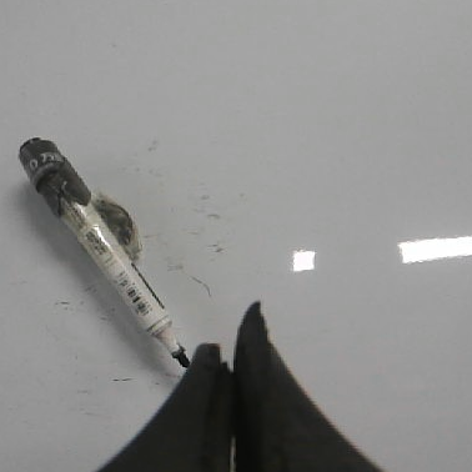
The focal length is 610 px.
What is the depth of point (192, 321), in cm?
32.3
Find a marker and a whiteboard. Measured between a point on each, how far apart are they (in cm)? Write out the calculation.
Marker: pixel (103, 255), depth ~ 30.2 cm
Whiteboard: pixel (462, 100), depth ~ 33.4 cm
Gap across the image ~ 20.6 cm
Depth gap = 33.4 - 30.2 = 3.2 cm
Straight-line distance = sqrt(gap across the image**2 + depth gap**2) = sqrt(20.6**2 + 3.2**2) = 20.8 cm
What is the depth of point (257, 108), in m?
0.336
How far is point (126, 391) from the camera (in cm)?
32.0
